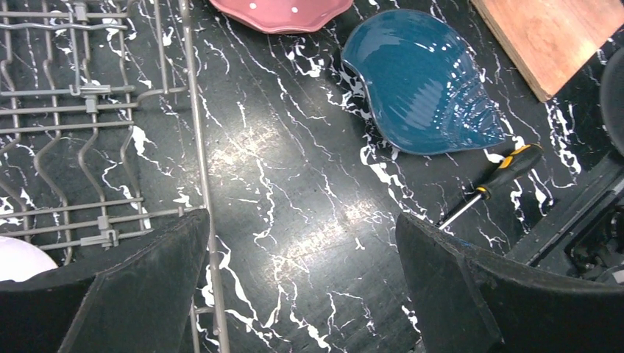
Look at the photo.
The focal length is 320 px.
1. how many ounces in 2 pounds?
32 ounces
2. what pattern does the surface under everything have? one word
Marble
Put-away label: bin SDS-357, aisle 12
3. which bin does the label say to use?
The label says to use bin SDS-357.
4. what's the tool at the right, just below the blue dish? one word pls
Screwdriver
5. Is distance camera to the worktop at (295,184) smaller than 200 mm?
no
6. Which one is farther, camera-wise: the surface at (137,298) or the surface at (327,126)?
the surface at (327,126)
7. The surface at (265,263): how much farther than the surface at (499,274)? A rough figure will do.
241 mm
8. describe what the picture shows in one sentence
A gripper's two dark fingers are over a black marbled surface with a wire rack on the left, a pink dish at the top, a blue shell-like dish, a screwdriver and part of a wooden board on the right.
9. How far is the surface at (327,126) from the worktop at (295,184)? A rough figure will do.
72 mm
